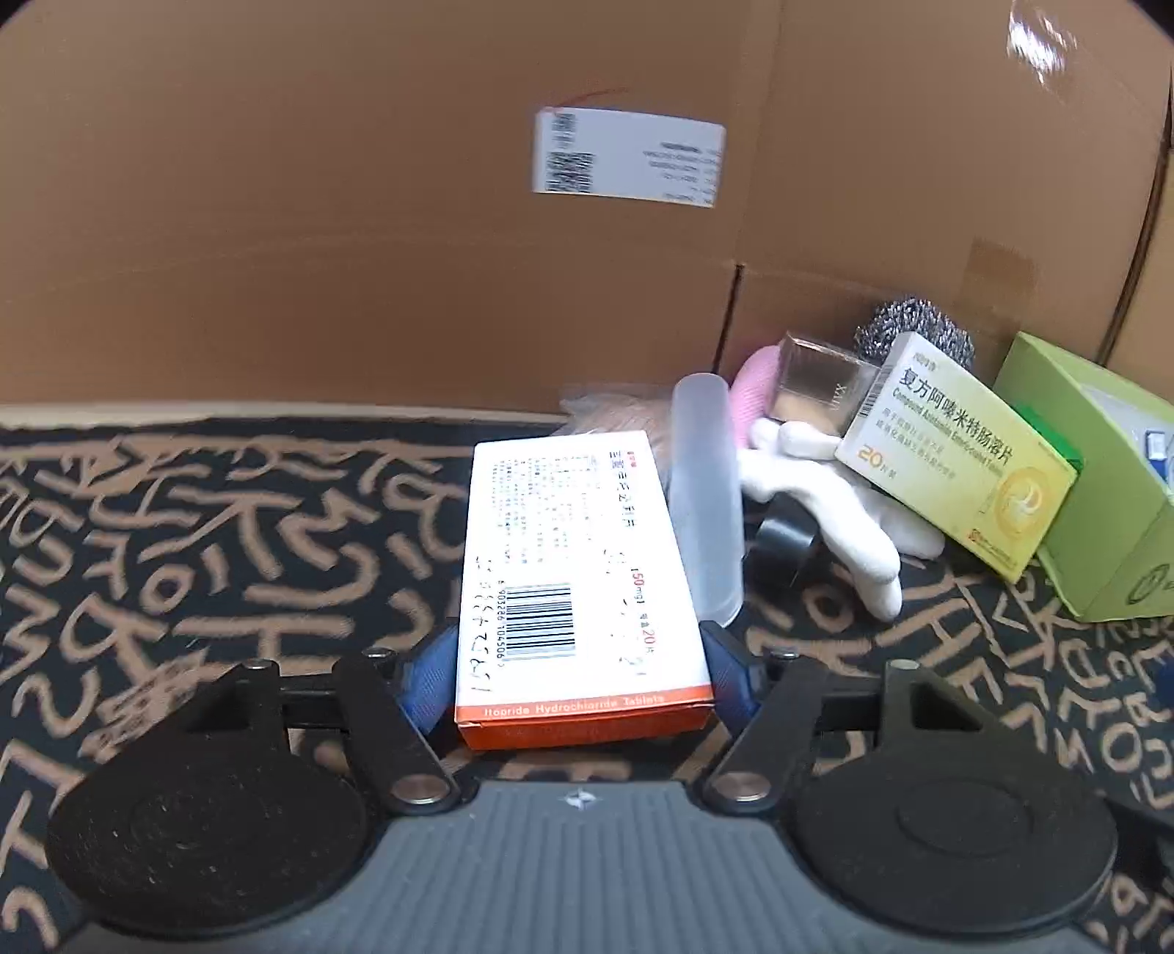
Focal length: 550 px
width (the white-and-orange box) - 2.3 inches
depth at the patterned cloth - 6.5 inches
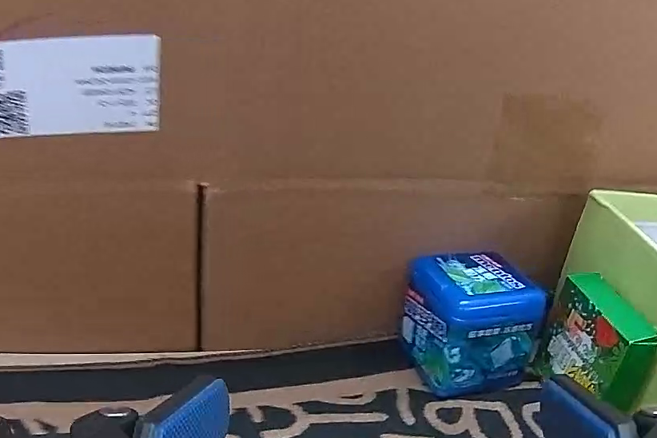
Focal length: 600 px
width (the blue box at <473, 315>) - 2.7 inches
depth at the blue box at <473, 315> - 10.3 inches
